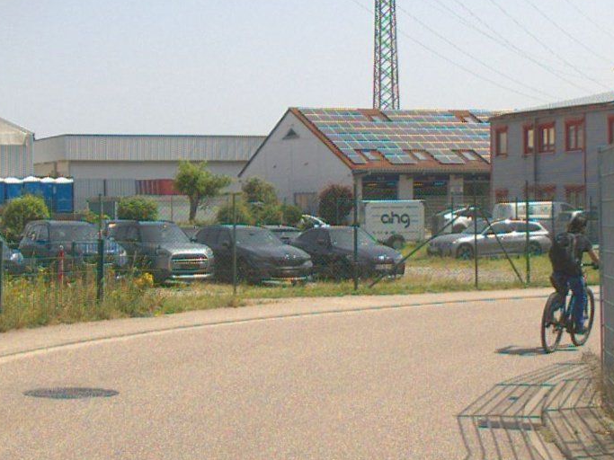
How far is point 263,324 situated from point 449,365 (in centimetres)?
531

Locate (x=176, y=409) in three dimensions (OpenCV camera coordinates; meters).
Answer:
(-1.07, 1.41, 11.90)

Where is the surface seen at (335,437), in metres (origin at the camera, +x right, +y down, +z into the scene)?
(0.20, 1.43, 10.53)

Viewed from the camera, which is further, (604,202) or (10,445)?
(604,202)

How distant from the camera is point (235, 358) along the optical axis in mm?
16199

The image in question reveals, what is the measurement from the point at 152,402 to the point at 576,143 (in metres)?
66.2

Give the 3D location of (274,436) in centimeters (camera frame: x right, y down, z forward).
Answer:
(-24, 144, 1061)

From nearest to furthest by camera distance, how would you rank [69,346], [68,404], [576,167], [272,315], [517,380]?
[68,404] → [517,380] → [69,346] → [272,315] → [576,167]

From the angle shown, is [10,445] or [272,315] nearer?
[10,445]

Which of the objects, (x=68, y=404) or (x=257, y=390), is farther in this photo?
(x=257, y=390)

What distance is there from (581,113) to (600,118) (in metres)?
1.43

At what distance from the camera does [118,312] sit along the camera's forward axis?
2088 centimetres

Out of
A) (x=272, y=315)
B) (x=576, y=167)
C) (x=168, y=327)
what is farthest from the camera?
(x=576, y=167)

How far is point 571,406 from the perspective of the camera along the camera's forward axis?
12.5m

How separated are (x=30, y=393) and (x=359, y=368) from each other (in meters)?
3.97

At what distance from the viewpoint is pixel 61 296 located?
20212mm

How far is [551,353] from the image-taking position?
58.3ft

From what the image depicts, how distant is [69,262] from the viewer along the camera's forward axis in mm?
21868

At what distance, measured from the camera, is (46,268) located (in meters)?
21.7

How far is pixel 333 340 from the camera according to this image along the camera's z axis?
18702mm

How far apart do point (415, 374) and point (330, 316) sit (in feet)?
25.2

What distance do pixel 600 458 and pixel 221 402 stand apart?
383 centimetres

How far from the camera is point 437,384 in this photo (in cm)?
1423
